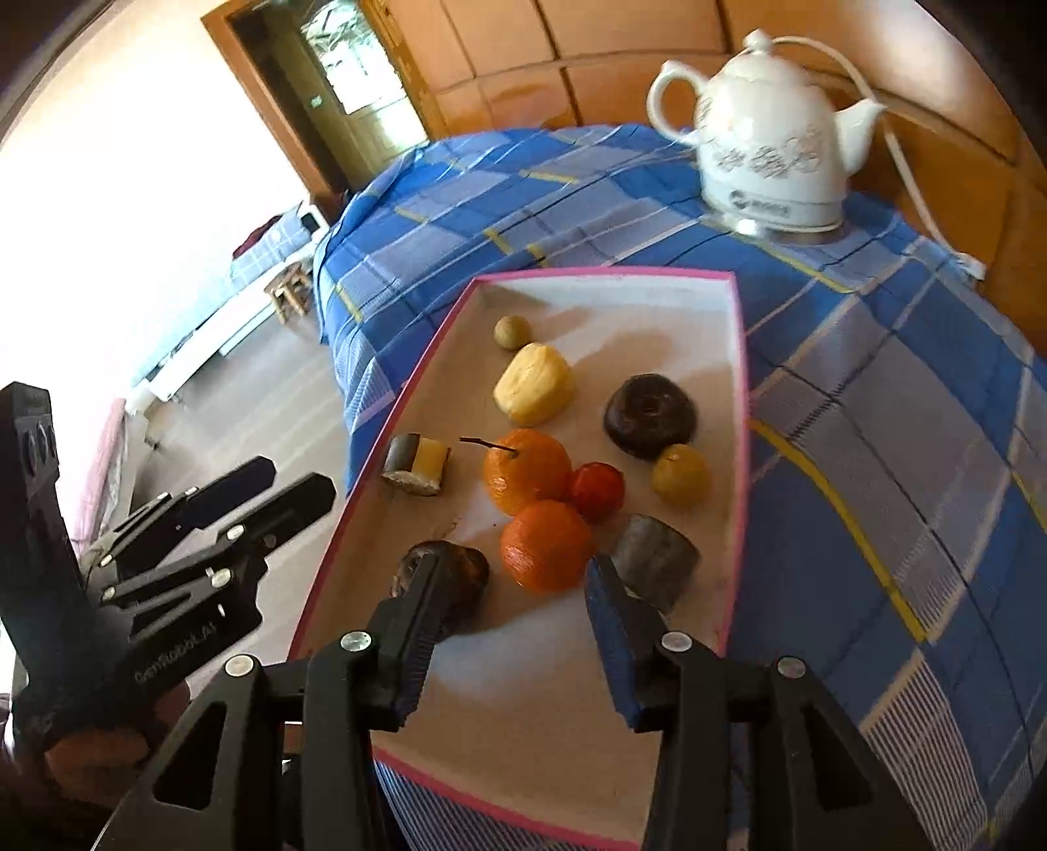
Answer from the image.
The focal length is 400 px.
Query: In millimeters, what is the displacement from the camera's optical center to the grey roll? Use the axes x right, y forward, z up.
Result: 52, 136, -36
